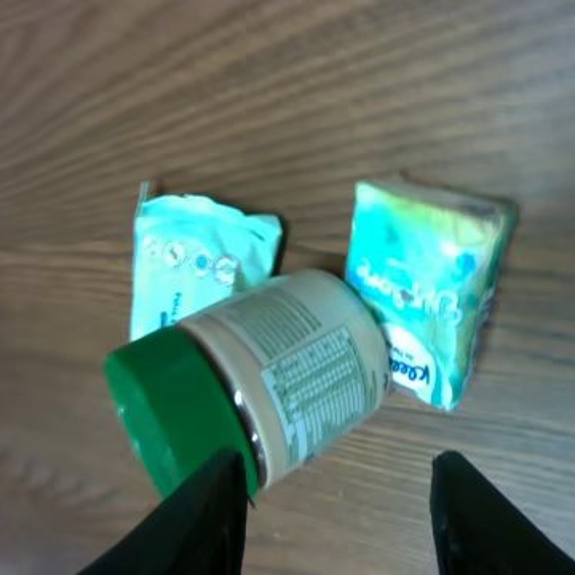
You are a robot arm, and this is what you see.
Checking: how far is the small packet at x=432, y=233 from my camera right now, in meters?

Estimated at 0.168 meters.

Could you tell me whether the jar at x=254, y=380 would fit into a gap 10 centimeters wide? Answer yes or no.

Yes

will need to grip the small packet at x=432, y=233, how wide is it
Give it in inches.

Around 2.0 inches, I'd say.

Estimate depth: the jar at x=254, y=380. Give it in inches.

Approximately 6.3 inches.

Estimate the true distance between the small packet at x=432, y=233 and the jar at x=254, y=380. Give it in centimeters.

They're about 7.3 centimeters apart.

